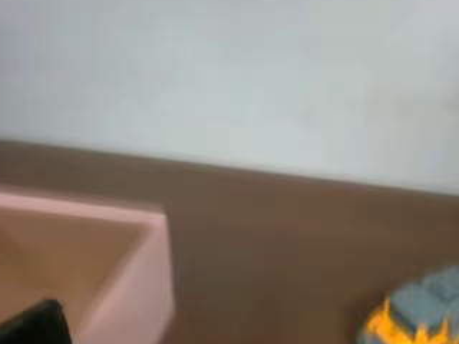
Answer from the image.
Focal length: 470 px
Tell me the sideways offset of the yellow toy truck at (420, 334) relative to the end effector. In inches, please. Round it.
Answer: 4 inches to the right.
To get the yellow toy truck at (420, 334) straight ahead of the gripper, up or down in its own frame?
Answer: Down.
